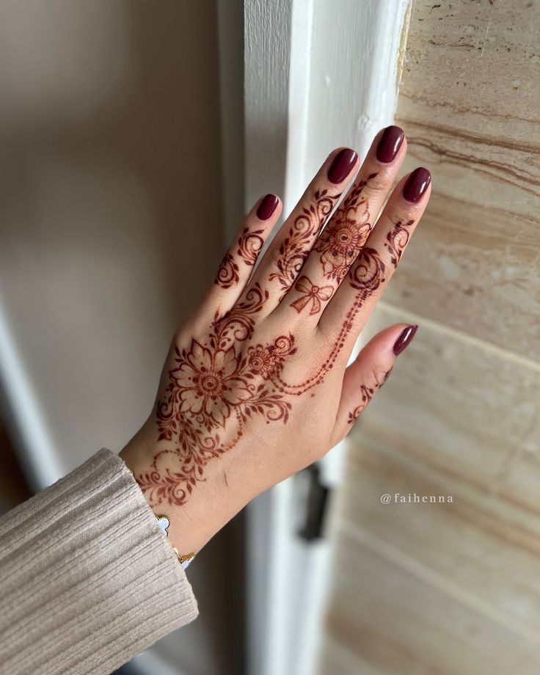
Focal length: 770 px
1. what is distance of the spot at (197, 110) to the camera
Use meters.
0.325 m
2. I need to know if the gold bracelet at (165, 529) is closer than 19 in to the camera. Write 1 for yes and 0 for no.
1
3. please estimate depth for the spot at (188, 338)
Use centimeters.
31.7 cm
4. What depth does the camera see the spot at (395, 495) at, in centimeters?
41.9 cm
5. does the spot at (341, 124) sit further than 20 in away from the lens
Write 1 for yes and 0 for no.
0
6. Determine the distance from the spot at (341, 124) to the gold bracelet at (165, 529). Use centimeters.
17.6 cm
